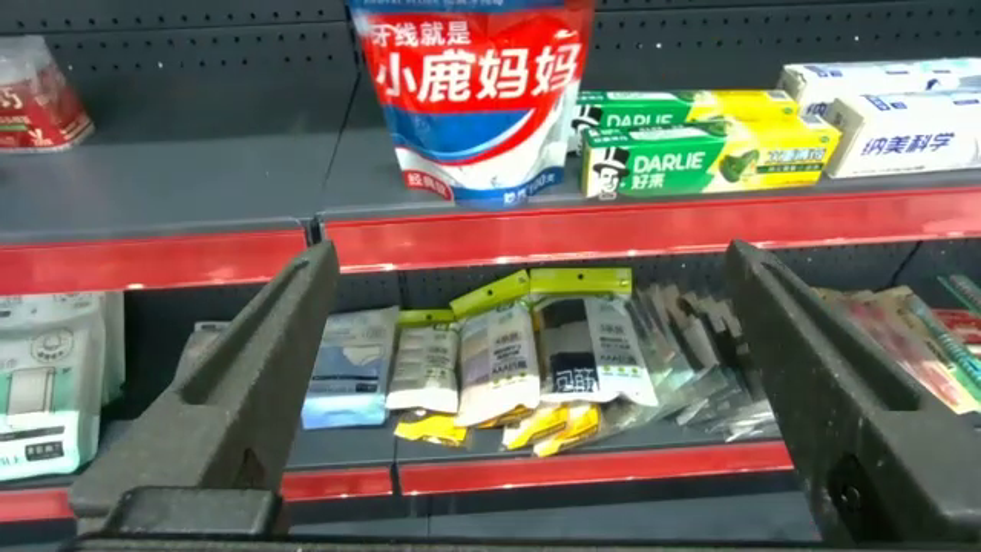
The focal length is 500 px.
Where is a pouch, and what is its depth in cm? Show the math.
Position in the image: (471, 92)
Opposite edges: (380, 103), (575, 103)
Apparent span = 575 - 380 = 195 px
True span ≈ 13.2 cm
Distance from the camera = focal length × true span / apparent span = 500 × 13.2 / 195 = 33.8 cm
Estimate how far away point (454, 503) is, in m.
0.99
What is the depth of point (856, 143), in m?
0.39
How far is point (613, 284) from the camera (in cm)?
77.8
